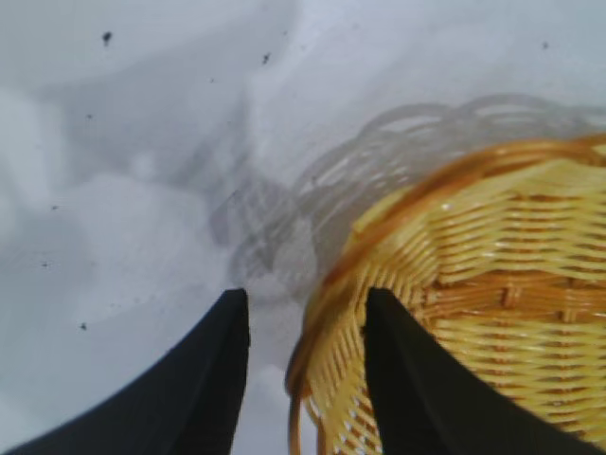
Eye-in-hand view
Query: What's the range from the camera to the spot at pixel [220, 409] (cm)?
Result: 8.7 centimetres or so.
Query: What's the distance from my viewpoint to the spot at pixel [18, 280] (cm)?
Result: Estimated at 15.1 centimetres.
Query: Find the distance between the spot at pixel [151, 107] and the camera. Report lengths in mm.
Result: 139 millimetres.
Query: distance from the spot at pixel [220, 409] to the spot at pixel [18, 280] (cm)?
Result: Around 9.9 centimetres, point to point.
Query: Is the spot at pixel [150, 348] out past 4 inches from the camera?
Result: yes
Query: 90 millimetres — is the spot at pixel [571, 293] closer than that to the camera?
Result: no
